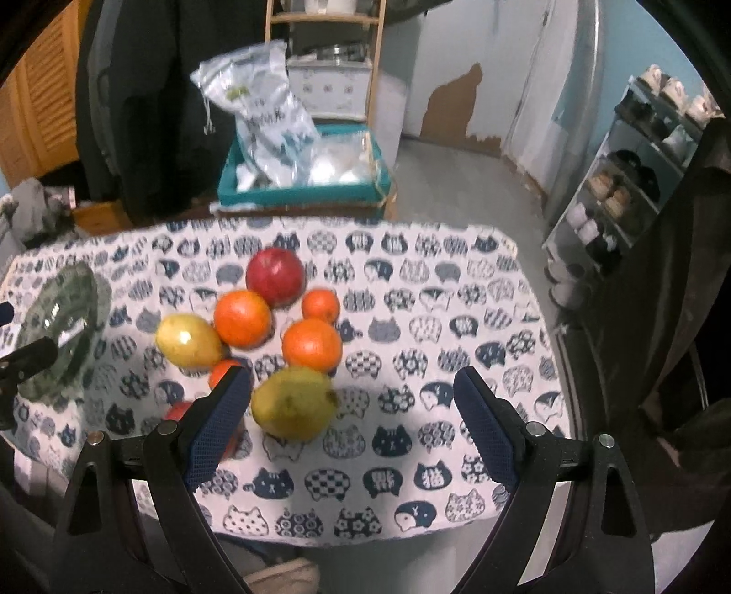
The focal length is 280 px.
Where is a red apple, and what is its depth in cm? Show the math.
Location: (275, 273)
Edge pixels: (253, 256), (301, 295)
Size in pixels = √((301 − 253)² + (295 − 256)²) = 62 px
Real size ≈ 7.2 cm
Depth = focal length × real size / size in pixels = 280 × 7.2 / 62 = 32.5 cm
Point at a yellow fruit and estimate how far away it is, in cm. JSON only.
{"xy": [295, 403], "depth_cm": 22.2}
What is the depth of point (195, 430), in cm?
6.8
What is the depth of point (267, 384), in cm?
23.5
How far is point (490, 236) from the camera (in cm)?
41.7
